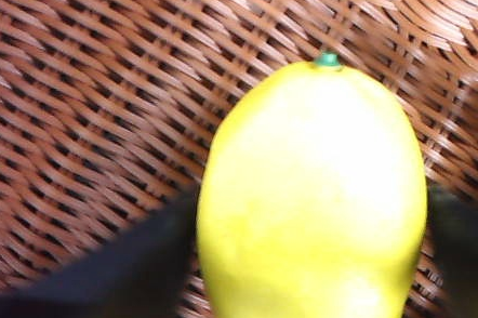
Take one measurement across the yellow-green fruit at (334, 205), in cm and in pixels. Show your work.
True span ≈ 5.1 cm
Opposite edges: (199, 205), (425, 205)
Span in pixels = 425 − 199 = 226 px
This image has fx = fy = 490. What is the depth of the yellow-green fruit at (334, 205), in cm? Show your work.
Depth = focal length × true span ÷ span in pixels = 490 × 5.1 ÷ 226 = 11.1 cm
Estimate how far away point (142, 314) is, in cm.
9.6
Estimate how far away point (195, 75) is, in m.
0.155
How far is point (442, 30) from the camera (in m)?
0.144
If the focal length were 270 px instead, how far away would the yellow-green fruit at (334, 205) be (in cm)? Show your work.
Depth = focal length × true span ÷ span in pixels = 270 × 5.1 ÷ 226 = 6.1 cm
